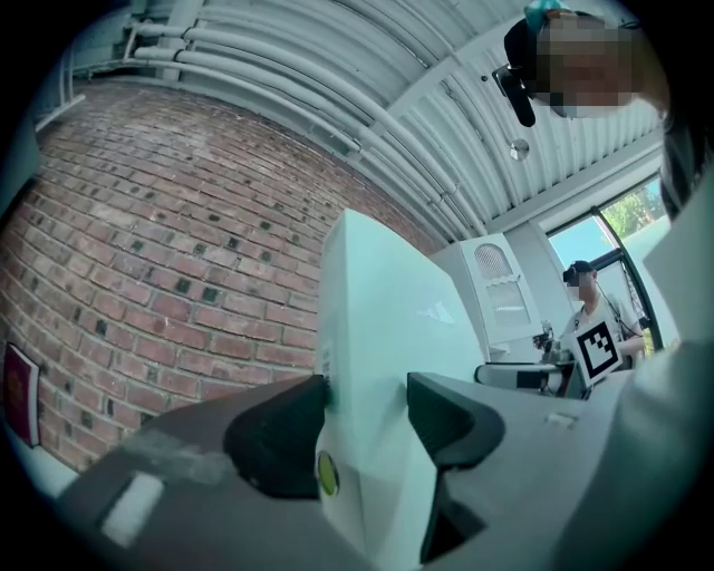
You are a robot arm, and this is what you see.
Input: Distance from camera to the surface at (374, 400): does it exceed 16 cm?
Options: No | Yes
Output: No
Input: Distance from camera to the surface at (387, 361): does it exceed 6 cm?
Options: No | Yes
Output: Yes
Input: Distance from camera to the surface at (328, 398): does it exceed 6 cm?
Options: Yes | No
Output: Yes
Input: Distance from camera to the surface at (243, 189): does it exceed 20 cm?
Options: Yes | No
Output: Yes
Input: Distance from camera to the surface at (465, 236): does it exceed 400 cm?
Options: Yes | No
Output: No
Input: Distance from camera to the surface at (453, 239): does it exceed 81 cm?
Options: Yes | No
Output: Yes
